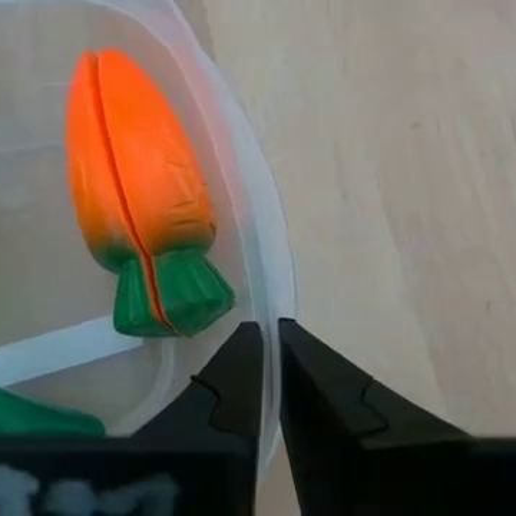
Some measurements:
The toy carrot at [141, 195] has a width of 3 centimetres.
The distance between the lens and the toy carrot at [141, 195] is 12 centimetres.
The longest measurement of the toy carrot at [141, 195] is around 8 centimetres.
